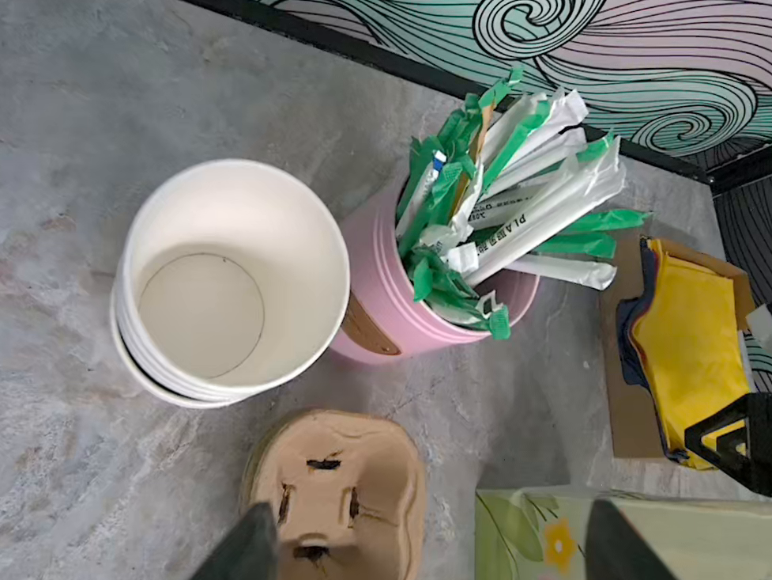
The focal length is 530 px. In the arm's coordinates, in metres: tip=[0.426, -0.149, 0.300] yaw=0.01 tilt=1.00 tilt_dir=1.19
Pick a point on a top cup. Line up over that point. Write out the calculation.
Top cup: pixel (230, 280)
Spot straight below the gripper: (174, 492)
Offset right in the image ≈ -0.002 m
Offset up in the image ≈ 0.098 m
Image right, in the arm's axes = (cos(yaw), sin(yaw)) = (cos(0.01), sin(0.01)) = (1.000, 0.010)
Image up, in the arm's axes = (-sin(yaw), cos(yaw)) = (-0.010, 1.000)
Move = offset right * image right + offset up * image up = -0.002 * (1.000, 0.010) + 0.098 * (-0.010, 1.000) = (-0.003, 0.098) m
New position = tip + move = (0.426, -0.149) + (-0.003, 0.098) = (0.423, -0.051) m
Distance to move = sqrt((-0.003)^2 + 0.098^2) = 0.098 m
Already lined up (within 0.02 m)? 0.098 >= 0.02, so no
